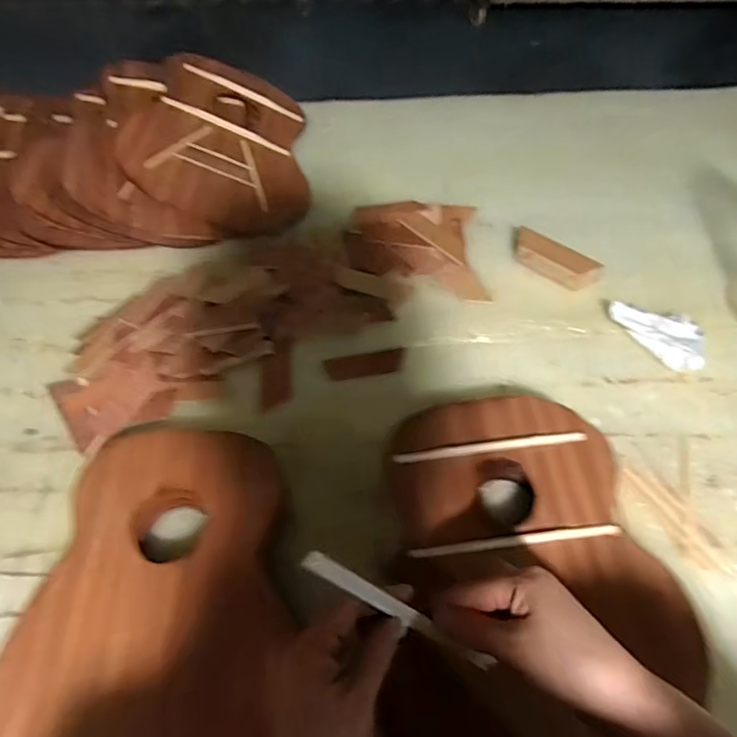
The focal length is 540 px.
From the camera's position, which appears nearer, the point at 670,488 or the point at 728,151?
the point at 670,488

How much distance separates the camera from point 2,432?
0.584m

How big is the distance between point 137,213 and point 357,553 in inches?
18.35

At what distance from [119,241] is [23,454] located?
0.875 feet

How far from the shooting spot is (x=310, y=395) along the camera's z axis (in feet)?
1.925

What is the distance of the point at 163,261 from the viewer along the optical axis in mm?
696

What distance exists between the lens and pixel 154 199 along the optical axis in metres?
0.646

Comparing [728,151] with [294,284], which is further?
[728,151]

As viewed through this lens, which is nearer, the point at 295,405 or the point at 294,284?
the point at 295,405

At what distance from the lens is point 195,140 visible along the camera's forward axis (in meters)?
0.701

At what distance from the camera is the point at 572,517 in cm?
47.0

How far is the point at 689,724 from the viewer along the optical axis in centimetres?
29.2

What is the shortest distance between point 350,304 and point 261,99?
1.278 ft

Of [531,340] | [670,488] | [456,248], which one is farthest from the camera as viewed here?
[456,248]

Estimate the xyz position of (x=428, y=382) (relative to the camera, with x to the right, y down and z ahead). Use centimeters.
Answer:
(6.6, 1.6, 59.8)

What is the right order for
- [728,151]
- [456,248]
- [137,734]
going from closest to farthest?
[137,734] → [456,248] → [728,151]

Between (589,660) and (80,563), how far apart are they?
40.9 centimetres

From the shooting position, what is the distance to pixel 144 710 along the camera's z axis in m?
0.411

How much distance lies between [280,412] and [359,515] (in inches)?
5.62

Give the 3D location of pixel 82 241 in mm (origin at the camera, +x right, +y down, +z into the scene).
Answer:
(-356, -158, 666)

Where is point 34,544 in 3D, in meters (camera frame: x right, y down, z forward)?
(-0.334, 0.176, 0.538)

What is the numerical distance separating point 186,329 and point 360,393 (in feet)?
0.704

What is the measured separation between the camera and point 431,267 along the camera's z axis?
0.663m
